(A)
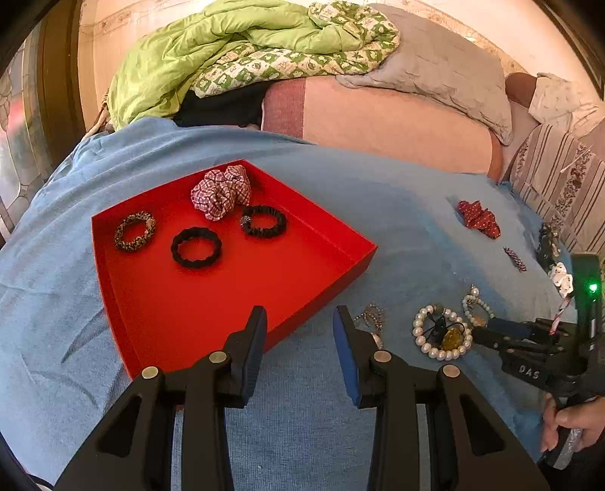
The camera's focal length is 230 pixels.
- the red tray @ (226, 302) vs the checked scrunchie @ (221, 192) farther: The checked scrunchie
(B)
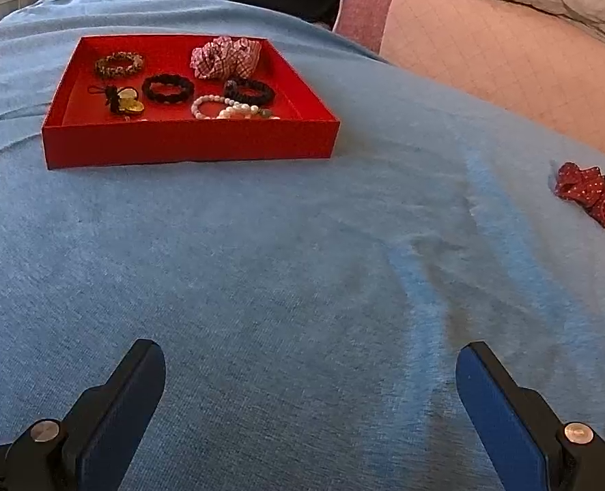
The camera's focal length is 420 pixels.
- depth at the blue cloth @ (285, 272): 24.2 centimeters
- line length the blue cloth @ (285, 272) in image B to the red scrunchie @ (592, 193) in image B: 33.6 centimeters
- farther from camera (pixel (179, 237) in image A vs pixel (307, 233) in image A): Pixel (307, 233) in image A
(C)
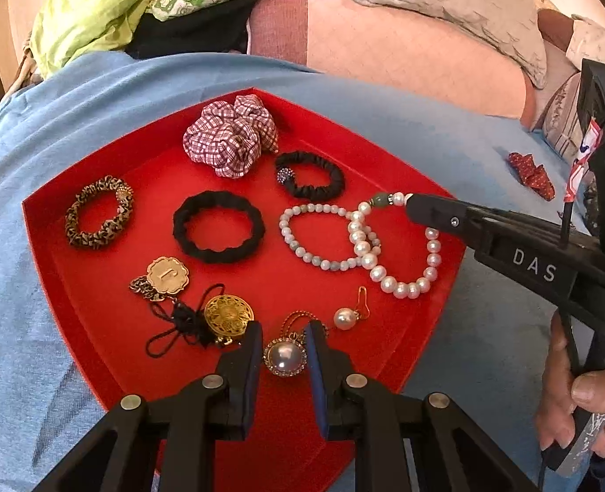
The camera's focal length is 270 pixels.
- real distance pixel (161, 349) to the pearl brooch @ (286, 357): 6.4 centimeters
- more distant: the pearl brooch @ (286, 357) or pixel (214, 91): Pixel (214, 91)
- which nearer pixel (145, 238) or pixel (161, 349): Pixel (161, 349)
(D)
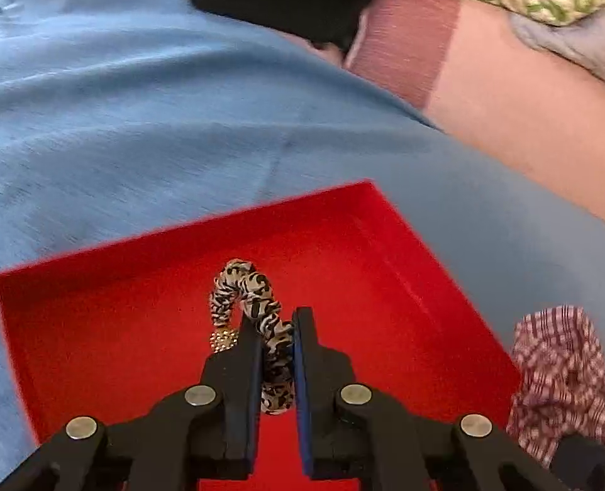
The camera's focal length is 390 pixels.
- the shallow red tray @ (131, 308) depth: 17.8 centimeters
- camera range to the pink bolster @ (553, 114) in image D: 44.5 centimeters
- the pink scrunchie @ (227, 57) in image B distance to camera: 42.3 centimeters
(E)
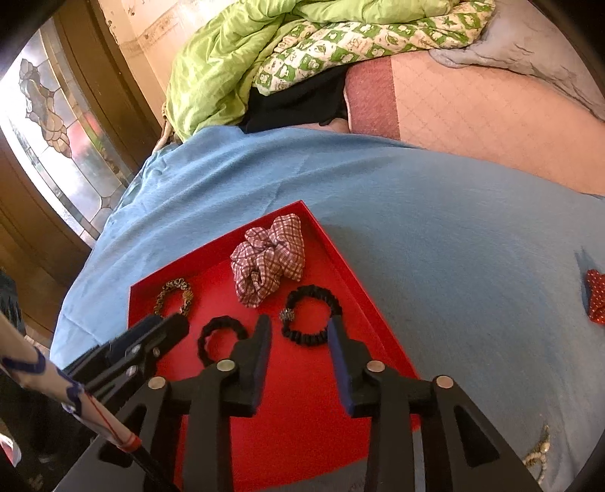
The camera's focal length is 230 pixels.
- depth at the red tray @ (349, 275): 18.8 centimeters
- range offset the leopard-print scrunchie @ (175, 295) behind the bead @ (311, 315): 4.5 centimeters
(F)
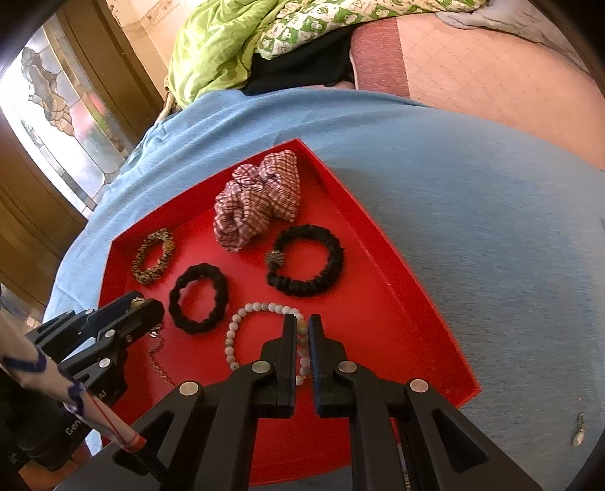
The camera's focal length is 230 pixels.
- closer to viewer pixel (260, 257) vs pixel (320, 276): Pixel (320, 276)
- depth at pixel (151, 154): 36.6 centimeters
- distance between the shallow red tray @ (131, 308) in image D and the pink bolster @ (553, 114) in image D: 56.2 centimeters
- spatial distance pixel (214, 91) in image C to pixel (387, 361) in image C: 33.3 centimeters
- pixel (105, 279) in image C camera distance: 12.8 centimeters
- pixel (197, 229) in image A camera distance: 23.8 centimeters
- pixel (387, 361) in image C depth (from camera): 13.1 centimeters
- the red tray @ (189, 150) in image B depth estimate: 30.5 centimeters
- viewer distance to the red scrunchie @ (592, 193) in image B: 35.6 centimeters
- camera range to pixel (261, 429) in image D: 16.9 centimeters
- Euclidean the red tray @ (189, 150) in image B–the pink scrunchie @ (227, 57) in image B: 17.8 centimeters
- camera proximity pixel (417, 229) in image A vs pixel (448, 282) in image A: Pixel (448, 282) in image A
